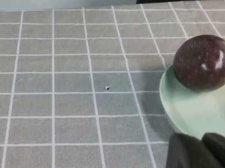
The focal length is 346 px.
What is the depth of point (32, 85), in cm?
43.4
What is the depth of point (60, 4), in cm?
88.7
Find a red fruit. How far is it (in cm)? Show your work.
Position in the image: (203, 63)
Endpoints: (204, 35), (204, 91)
Size in the image = 91 - 35 = 56 px
Actual size ≈ 6.4 cm
Distance from the camera = focal length * actual size / size in the image = 346 * 6.4 / 56 = 39.5 cm
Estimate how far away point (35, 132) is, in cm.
37.5
